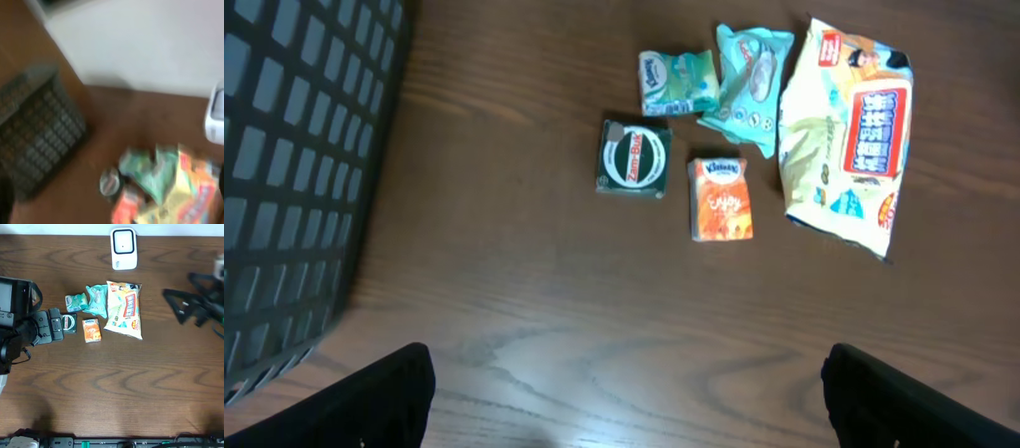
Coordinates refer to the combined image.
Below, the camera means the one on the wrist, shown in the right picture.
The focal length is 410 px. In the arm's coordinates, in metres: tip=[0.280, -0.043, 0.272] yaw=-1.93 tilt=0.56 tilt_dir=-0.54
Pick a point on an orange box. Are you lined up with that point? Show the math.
Orange box: pixel (721, 199)
Where the gripper would land: (589, 289)
Gap right in the picture ≈ 0.113 m
Gap up in the picture ≈ 0.081 m
Picture right, in the arm's axes = (cos(yaw), sin(yaw)) = (cos(-1.93), sin(-1.93)) = (-0.352, -0.936)
Picture up, in the arm's axes = (-sin(yaw), cos(yaw)) = (0.936, -0.352)
Move = gap right × picture right + gap up × picture up = 0.113 × (-0.352, -0.936) + 0.081 × (0.936, -0.352) = (0.036, -0.134) m
New position = tip + move = (0.280, -0.043) + (0.036, -0.134) = (0.316, -0.177) m
Length of the move = √(0.036² + (-0.134)²) = 0.139 m
Lined up (within 0.02 m)? 0.139 ≥ 0.02, so no
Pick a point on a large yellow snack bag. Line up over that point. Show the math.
Large yellow snack bag: pixel (846, 131)
Where the gripper would land: (589, 289)
Gap right in the picture ≈ 0.240 m
Gap up in the picture ≈ 0.150 m
Picture right, in the arm's axes = (cos(yaw), sin(yaw)) = (cos(-1.93), sin(-1.93)) = (-0.352, -0.936)
Picture up, in the arm's axes = (-sin(yaw), cos(yaw)) = (0.936, -0.352)
Move = gap right × picture right + gap up × picture up = 0.240 × (-0.352, -0.936) + 0.150 × (0.936, -0.352) = (0.056, -0.277) m
New position = tip + move = (0.280, -0.043) + (0.056, -0.277) = (0.336, -0.320) m
Length of the move = √(0.056² + (-0.277)²) = 0.283 m
Lined up before the move (within 0.02 m)? 0.283 ≥ 0.02, so no
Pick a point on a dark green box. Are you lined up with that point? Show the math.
Dark green box: pixel (634, 158)
Where the gripper would land: (589, 289)
Gap right in the picture ≈ 0.037 m
Gap up in the picture ≈ 0.118 m
Picture right, in the arm's axes = (cos(yaw), sin(yaw)) = (cos(-1.93), sin(-1.93)) = (-0.352, -0.936)
Picture up, in the arm's axes = (-sin(yaw), cos(yaw)) = (0.936, -0.352)
Move = gap right × picture right + gap up × picture up = 0.037 × (-0.352, -0.936) + 0.118 × (0.936, -0.352) = (0.097, -0.076) m
New position = tip + move = (0.280, -0.043) + (0.097, -0.076) = (0.377, -0.119) m
Length of the move = √(0.097² + (-0.076)²) = 0.123 m
Lined up (within 0.02 m)? 0.123 ≥ 0.02, so no
